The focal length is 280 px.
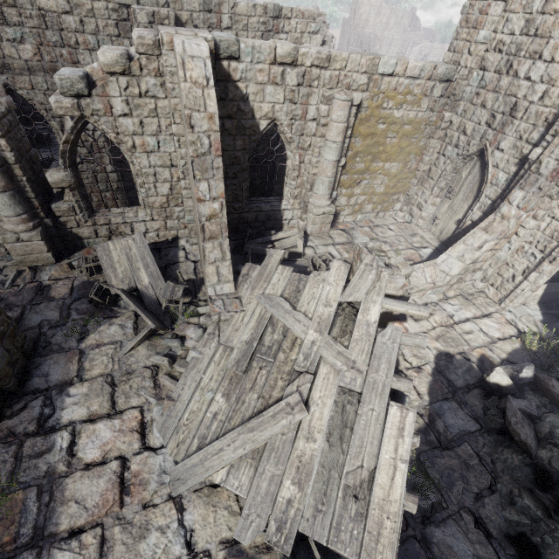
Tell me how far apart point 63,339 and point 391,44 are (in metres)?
102

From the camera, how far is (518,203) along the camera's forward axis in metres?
8.47

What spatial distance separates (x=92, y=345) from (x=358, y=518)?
23.1 feet

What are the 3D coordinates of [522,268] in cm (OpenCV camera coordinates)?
(802, -36, 922)

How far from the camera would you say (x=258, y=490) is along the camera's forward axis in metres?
5.04

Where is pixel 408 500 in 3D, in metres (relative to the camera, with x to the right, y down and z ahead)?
(2.13, 3.65, 4.62)

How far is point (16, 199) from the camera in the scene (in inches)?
306

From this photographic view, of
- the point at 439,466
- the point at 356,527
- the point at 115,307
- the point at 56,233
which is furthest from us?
the point at 56,233

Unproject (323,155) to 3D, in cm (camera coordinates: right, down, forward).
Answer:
(158, -443, 1002)

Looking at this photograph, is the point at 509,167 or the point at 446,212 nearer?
the point at 509,167

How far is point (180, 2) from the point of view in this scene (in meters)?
9.27

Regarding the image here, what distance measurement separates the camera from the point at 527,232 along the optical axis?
871 cm

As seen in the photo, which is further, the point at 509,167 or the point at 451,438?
the point at 509,167

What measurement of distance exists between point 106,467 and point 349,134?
11480mm

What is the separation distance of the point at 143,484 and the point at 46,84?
12.5 meters

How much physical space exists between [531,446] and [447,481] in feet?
6.59

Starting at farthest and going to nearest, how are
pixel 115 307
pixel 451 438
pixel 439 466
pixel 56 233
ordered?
pixel 56 233 > pixel 115 307 > pixel 451 438 > pixel 439 466

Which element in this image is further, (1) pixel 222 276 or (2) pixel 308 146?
(2) pixel 308 146

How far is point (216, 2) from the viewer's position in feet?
31.4

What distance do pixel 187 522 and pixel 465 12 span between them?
1619cm

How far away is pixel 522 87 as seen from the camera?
8531 mm

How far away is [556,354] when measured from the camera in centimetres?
838

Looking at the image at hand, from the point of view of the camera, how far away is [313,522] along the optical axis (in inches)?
184
